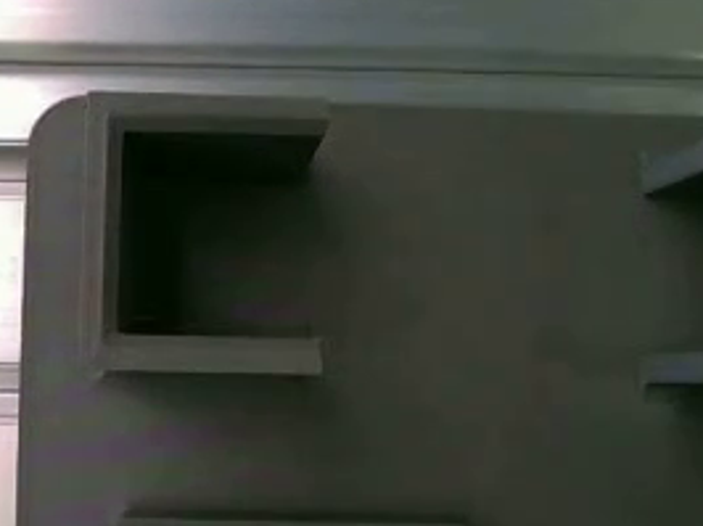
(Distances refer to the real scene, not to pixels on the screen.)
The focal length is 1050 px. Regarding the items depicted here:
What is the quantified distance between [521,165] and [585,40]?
3.0cm

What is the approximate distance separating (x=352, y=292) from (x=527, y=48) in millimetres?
57

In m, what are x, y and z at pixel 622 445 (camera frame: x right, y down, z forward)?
(0.047, 0.032, 0.187)

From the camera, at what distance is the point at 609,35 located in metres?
0.20

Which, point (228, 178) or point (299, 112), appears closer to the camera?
point (299, 112)

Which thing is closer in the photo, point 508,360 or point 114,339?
point 114,339

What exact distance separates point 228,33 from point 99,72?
0.081 ft

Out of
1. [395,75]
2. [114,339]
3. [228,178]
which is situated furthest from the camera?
[395,75]

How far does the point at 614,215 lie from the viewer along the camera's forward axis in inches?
7.53

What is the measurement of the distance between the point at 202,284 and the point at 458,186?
0.05 meters

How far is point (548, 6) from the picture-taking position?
202 mm

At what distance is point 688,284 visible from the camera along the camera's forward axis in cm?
19.2

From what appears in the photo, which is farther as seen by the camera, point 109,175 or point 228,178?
point 228,178

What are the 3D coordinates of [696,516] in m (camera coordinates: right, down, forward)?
(0.060, 0.044, 0.188)

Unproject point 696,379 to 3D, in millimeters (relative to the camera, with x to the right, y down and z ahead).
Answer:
(53, 18, 170)

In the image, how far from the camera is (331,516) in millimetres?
178

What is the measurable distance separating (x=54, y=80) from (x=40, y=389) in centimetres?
5.6

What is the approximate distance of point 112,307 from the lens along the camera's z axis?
0.461 ft

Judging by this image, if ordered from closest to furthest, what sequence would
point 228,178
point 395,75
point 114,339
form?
point 114,339 → point 228,178 → point 395,75

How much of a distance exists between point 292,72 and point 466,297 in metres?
0.05

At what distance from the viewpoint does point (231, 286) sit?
17.9cm

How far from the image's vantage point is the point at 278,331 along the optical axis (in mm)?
180

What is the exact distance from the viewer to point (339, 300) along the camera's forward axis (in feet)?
0.60
